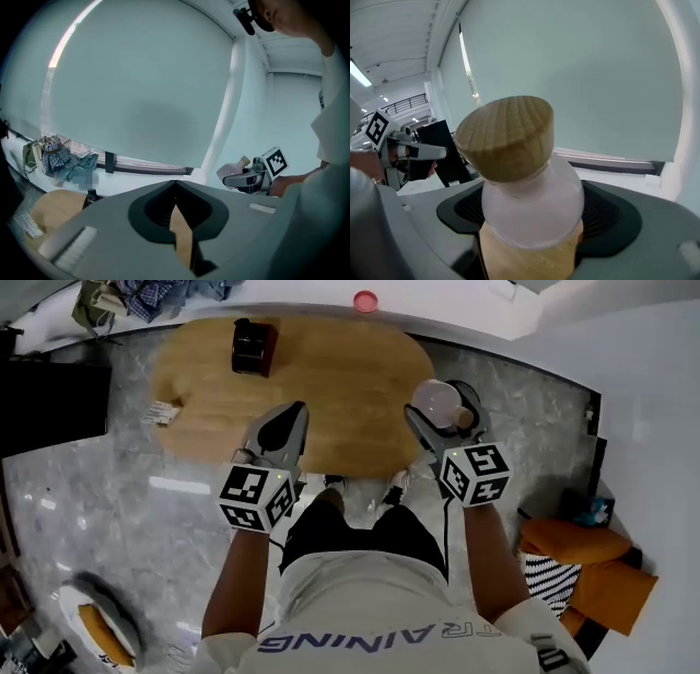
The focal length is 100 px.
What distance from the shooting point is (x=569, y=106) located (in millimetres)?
518

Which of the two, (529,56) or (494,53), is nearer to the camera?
(529,56)

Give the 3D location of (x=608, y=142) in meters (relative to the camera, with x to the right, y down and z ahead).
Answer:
(0.438, 0.023, 0.448)

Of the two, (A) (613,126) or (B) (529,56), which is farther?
(B) (529,56)

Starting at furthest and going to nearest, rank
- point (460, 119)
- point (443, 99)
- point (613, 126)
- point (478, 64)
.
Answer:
point (443, 99) → point (460, 119) → point (478, 64) → point (613, 126)

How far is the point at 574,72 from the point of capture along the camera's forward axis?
16.54 inches

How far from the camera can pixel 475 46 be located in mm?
816

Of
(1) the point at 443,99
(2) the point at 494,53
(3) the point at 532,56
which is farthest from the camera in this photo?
(1) the point at 443,99

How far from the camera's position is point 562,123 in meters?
0.60

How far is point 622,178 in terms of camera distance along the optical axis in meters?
0.51

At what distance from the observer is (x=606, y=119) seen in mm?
410

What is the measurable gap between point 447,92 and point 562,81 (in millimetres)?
2653

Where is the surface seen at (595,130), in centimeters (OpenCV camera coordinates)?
(37.5, -4.8, 47.1)

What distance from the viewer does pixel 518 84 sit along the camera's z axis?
0.70 metres

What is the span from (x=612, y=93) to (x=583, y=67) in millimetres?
187

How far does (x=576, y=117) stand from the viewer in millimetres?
520

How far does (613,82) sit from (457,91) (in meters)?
2.10

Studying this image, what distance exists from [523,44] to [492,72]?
0.41 m

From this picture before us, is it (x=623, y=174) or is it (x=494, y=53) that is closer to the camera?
(x=623, y=174)

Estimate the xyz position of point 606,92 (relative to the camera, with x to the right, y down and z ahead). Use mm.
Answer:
(375, -214, 359)

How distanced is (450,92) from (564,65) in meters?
2.39

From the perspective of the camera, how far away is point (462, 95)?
56.63 inches

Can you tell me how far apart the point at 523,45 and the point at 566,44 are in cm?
29.5
